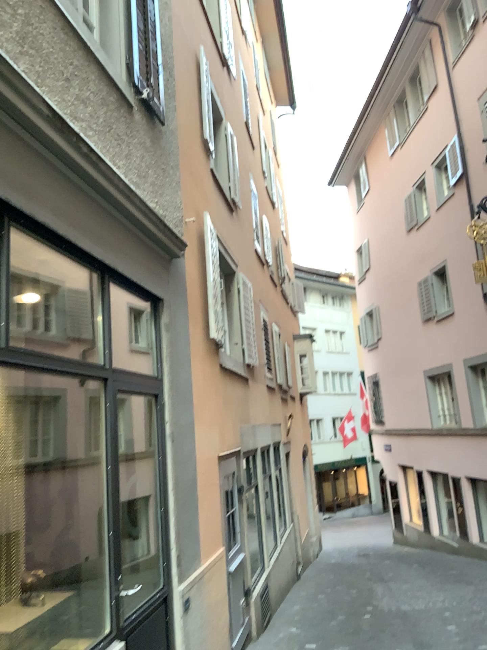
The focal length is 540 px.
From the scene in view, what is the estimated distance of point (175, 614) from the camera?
13.3 feet

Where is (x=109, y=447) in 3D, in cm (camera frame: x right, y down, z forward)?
(-82, 75, 330)

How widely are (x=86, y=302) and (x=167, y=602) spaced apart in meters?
2.36

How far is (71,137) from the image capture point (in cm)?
291

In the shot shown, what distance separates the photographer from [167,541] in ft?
14.0

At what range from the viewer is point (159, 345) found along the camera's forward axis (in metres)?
4.61

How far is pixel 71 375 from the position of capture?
2982 millimetres

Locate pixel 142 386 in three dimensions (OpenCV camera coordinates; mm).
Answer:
(-738, 452, 3922)

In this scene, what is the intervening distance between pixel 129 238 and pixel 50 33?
1387 millimetres

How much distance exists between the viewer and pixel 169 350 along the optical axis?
4.72 meters

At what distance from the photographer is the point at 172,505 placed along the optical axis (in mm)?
4316

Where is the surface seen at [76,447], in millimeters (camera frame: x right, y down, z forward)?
(-1479, 1086, 4781)

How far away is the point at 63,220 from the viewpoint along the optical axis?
119 inches

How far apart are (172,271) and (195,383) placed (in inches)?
39.5

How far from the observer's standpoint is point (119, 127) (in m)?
3.94

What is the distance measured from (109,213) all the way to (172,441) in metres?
1.97
